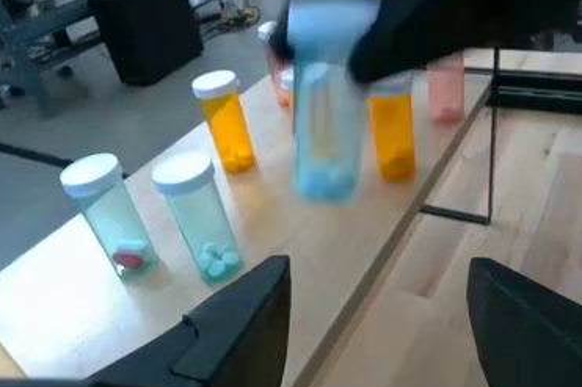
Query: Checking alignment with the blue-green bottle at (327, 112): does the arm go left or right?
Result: Left
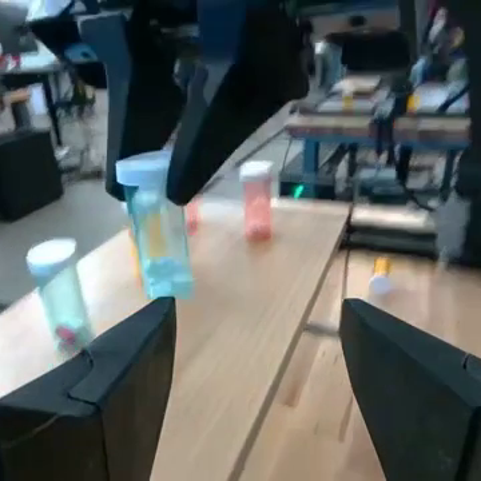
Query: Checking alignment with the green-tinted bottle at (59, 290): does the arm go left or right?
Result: Left
